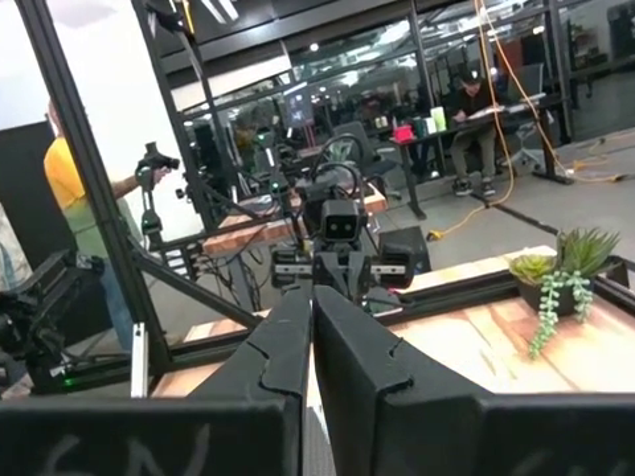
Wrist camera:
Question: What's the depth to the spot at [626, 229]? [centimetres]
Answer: 288.5 centimetres

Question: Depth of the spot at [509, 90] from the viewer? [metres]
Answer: 4.336 metres

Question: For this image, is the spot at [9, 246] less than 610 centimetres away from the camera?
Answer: Yes

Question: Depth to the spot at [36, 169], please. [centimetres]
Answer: 282.9 centimetres

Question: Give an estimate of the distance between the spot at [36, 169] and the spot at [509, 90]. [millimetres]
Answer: 4215 millimetres

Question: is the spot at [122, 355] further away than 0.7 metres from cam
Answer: Yes

